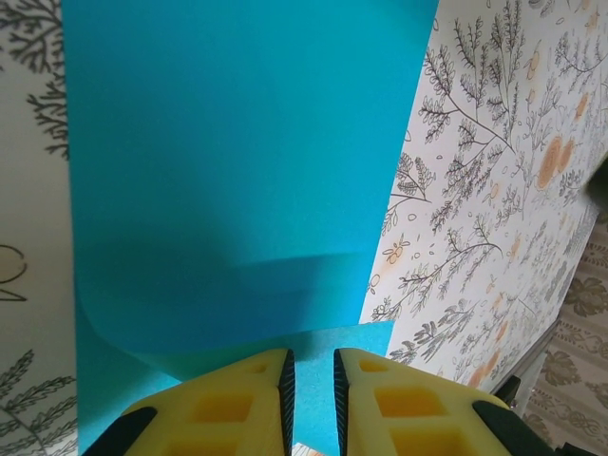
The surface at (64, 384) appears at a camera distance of 3.0in.
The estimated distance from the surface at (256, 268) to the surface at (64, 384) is 2.0in.
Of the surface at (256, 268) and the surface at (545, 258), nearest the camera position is the surface at (256, 268).
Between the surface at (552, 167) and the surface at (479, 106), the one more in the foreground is the surface at (479, 106).
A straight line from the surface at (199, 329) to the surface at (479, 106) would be 5.9in long.
